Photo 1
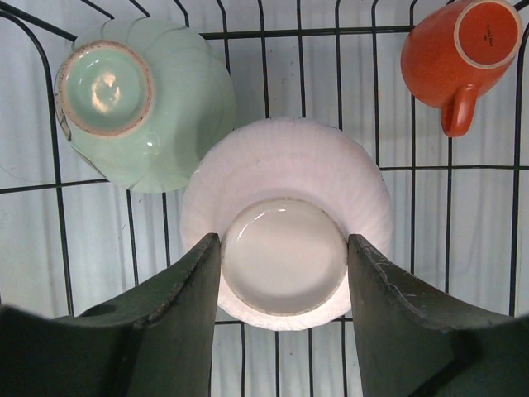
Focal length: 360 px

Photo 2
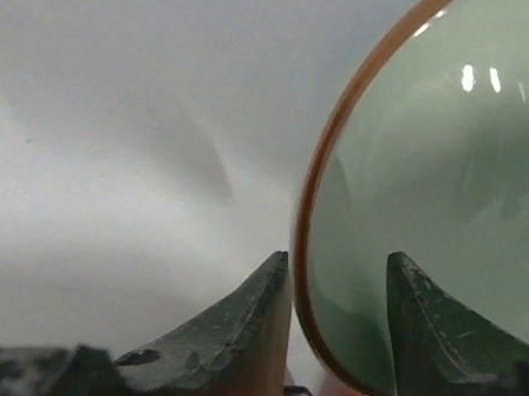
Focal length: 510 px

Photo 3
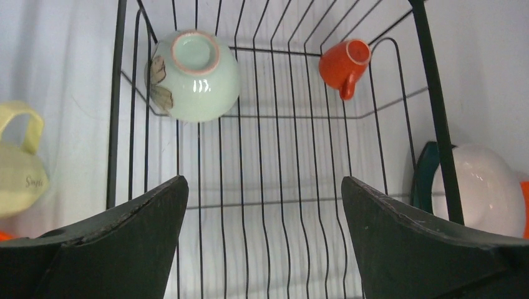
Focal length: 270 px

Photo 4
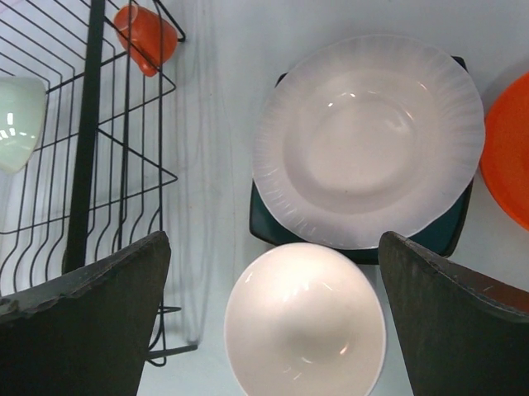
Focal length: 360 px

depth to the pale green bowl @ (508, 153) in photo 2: 14 centimeters
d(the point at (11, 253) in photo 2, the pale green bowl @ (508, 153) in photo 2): 14 centimeters
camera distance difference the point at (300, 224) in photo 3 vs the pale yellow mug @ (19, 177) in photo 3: 14 centimeters
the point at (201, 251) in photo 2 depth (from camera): 17 centimeters
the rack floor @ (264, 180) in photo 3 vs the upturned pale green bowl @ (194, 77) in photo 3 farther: the rack floor
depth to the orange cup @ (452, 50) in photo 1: 19 centimeters
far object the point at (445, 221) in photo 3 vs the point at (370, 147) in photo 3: the point at (370, 147) in photo 3
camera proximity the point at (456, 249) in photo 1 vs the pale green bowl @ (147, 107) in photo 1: the pale green bowl @ (147, 107) in photo 1
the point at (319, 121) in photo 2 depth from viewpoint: 16 centimeters
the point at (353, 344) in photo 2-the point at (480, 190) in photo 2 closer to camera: the point at (353, 344) in photo 2
